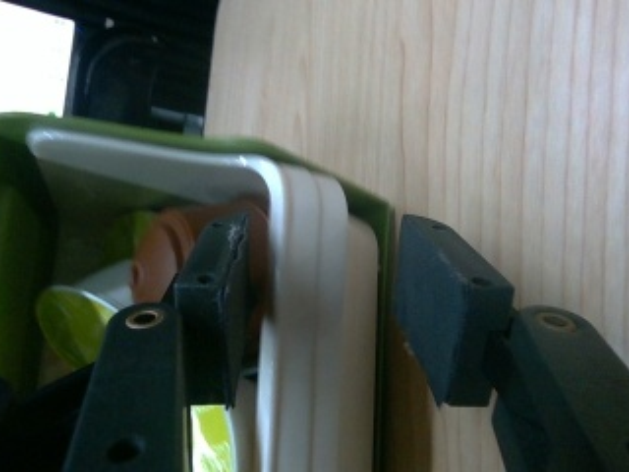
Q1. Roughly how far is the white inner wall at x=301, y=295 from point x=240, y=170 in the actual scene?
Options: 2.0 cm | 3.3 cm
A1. 3.3 cm

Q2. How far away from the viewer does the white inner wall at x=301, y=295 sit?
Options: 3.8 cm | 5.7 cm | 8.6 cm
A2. 8.6 cm

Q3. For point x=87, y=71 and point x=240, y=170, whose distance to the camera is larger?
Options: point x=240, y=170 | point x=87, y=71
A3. point x=87, y=71

